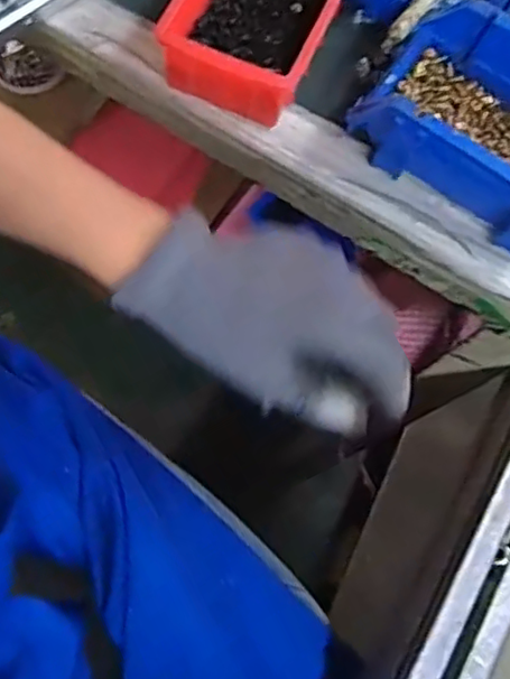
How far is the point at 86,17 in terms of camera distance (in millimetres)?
475

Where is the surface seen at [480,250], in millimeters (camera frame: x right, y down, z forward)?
(148, -60, 463)

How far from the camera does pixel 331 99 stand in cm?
48.8

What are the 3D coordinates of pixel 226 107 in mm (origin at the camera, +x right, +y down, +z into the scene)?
(-20, -163, 466)

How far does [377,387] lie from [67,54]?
1.079 ft

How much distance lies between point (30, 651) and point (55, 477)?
9.6cm

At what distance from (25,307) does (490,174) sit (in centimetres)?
81.3

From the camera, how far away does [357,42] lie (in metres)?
0.513

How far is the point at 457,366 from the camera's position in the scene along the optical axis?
0.563 metres

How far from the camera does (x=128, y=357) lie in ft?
3.476

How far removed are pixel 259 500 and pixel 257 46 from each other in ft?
2.670

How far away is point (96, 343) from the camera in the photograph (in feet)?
3.447

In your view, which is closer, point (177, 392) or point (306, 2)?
point (306, 2)

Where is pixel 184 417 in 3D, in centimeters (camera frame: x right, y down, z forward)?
(-11.4, 12.2, 108.5)

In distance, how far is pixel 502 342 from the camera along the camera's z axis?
1.657 feet

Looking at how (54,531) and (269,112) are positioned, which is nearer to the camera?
(54,531)

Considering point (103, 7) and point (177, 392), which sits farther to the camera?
point (177, 392)

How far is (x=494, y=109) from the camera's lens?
472mm

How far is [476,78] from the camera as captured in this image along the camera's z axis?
1.562 feet

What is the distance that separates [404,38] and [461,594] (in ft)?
1.176

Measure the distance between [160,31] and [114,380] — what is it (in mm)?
717

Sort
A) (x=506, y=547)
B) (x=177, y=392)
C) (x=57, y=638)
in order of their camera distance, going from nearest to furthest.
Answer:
(x=57, y=638)
(x=506, y=547)
(x=177, y=392)

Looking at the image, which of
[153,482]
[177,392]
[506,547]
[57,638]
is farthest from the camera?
[177,392]
